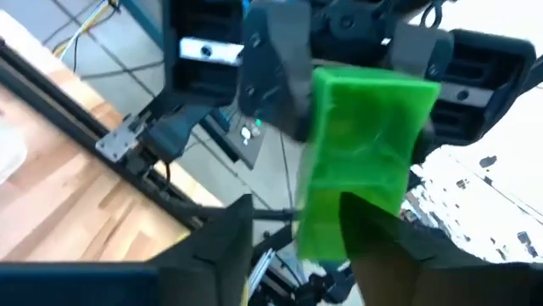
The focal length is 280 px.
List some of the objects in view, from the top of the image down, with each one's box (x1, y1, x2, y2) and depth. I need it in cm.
black metal rail: [0, 41, 203, 230]; 50.7 cm
white plastic container: [0, 118, 27, 184]; 43.1 cm

